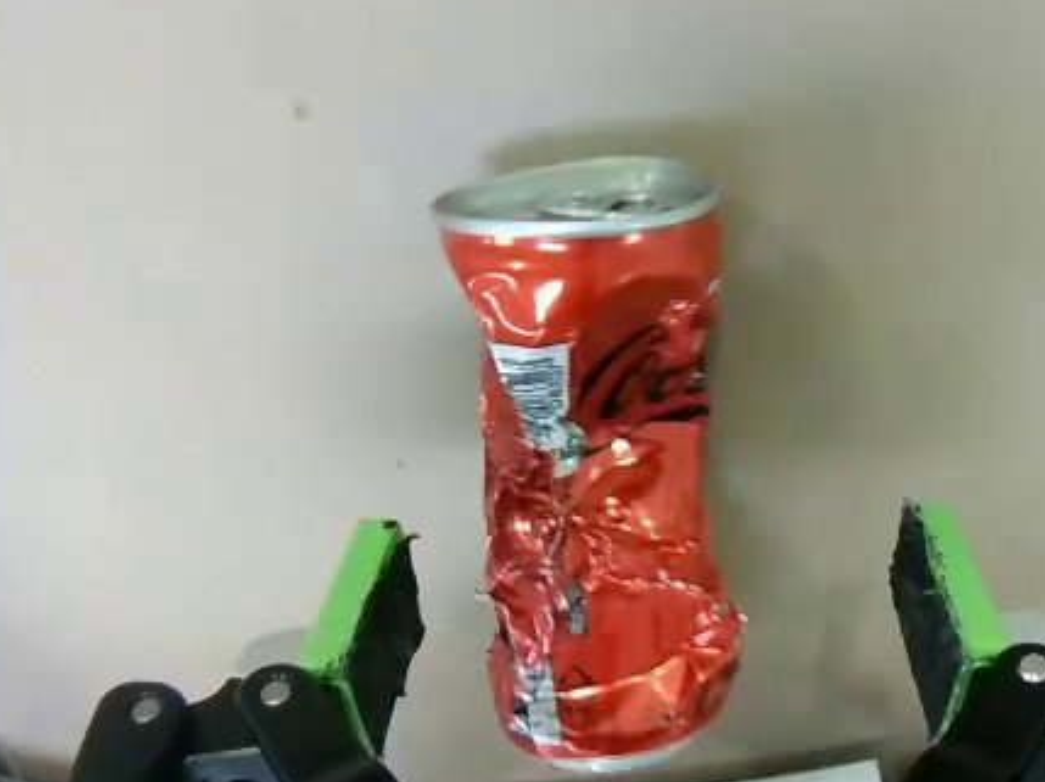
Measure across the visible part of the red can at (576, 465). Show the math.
Physical size ≈ 4.5 cm
Opposite edges: (486, 477), (708, 450)
Apparent size = √((708 − 486)² + (477 − 450)²) = 224 px
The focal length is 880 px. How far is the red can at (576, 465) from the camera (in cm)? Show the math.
Depth = focal length × physical size / apparent size = 880 × 4.5 / 224 = 17.7 cm
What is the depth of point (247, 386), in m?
0.203
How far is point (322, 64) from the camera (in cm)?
17.9
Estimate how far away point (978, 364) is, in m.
0.192
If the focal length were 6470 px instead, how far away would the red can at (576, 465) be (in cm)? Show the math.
Depth = focal length × physical size / apparent size = 6470 × 4.5 / 224 = 130.0 cm
